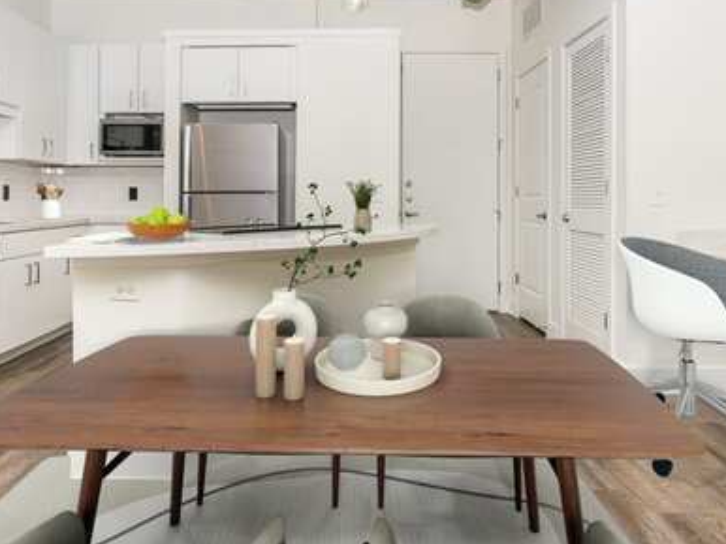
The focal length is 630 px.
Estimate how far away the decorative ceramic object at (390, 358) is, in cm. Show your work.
Opposite edges: (391, 336), (391, 379)
Physical size ≈ 9.2 cm
Apparent size = 379 − 336 = 43 px
Depth = focal length × physical size / apparent size = 630 × 9.2 / 43 = 134.8 cm
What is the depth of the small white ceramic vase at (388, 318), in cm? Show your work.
Opposite edges: (361, 320), (408, 320)
Physical size ≈ 11.9 cm
Apparent size = 408 − 361 = 47 px
Depth = focal length × physical size / apparent size = 630 × 11.9 / 47 = 159.5 cm
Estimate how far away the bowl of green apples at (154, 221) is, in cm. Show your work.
Opposite edges: (127, 224), (189, 224)
Physical size ≈ 22.3 cm
Apparent size = 189 − 127 = 62 px
Depth = focal length × physical size / apparent size = 630 × 22.3 / 62 = 226.6 cm
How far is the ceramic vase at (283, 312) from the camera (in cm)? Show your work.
Opposite edges: (280, 288), (280, 371)
Physical size ≈ 19.4 cm
Apparent size = 371 − 288 = 83 px
Depth = focal length × physical size / apparent size = 630 × 19.4 / 83 = 147.3 cm
